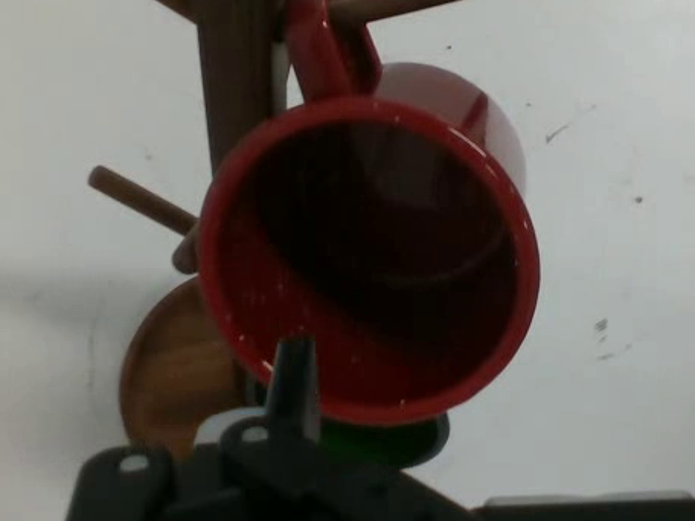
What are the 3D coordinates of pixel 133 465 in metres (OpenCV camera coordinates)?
(-0.029, 0.028, 0.129)

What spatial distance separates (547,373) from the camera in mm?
500

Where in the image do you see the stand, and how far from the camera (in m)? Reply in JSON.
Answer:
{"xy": [233, 14], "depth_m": 0.229}

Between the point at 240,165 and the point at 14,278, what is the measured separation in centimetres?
30.0

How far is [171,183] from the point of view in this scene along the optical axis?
21.31 inches

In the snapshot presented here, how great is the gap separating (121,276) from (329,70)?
11.78 inches

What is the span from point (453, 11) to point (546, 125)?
0.11 m

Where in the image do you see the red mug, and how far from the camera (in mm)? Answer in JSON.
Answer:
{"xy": [372, 258], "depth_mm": 340}

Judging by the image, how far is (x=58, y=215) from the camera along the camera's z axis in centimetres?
52.3

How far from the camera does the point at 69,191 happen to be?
1.745 feet

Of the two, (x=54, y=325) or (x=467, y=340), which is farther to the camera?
(x=54, y=325)

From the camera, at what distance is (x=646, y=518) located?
0.11 meters

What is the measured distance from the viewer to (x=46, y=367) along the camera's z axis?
18.78 inches

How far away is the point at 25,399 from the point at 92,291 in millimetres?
67

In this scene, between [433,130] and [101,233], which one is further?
[101,233]

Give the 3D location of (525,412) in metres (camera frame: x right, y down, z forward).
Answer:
(0.094, 0.080, 0.488)

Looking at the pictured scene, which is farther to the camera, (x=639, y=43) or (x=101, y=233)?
(x=639, y=43)

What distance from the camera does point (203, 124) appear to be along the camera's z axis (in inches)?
22.29

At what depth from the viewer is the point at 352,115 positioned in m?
0.23
